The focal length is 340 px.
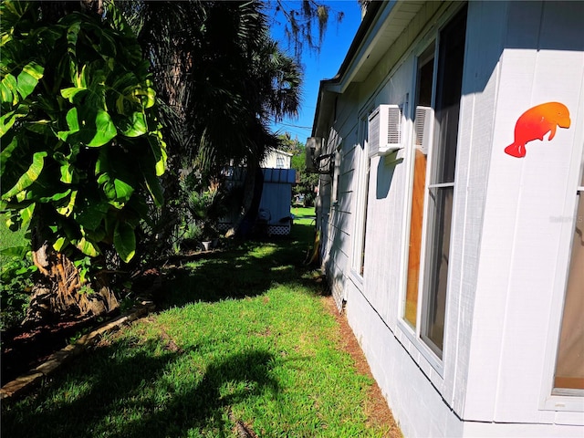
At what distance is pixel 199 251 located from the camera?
10.2 meters

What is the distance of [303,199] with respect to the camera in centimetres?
4519

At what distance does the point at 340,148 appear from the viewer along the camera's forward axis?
6578 mm

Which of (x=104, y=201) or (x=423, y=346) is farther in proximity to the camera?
(x=104, y=201)

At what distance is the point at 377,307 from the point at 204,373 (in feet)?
5.73

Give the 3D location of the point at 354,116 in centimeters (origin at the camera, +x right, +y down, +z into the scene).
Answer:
(96, -157, 523)

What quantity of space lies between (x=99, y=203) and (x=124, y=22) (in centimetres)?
208

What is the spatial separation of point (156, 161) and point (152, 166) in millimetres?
83

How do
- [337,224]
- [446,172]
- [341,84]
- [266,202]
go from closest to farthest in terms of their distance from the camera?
[446,172], [341,84], [337,224], [266,202]

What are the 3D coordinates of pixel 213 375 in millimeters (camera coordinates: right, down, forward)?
(-738, 1464, 3193)

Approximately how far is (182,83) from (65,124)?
2773 millimetres

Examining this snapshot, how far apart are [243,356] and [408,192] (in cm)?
236

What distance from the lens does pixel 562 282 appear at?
1.59 meters

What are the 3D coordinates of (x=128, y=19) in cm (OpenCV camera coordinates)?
(-236, -287, 491)

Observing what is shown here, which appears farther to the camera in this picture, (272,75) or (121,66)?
(272,75)

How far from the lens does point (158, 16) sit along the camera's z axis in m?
4.78

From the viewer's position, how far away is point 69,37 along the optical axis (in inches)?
123

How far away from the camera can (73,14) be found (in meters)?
3.43

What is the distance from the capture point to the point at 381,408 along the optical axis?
9.32ft

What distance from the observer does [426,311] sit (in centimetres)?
227

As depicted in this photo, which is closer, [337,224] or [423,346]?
[423,346]

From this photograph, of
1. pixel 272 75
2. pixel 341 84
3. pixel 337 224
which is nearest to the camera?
pixel 341 84

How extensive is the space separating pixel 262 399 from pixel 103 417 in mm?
1200
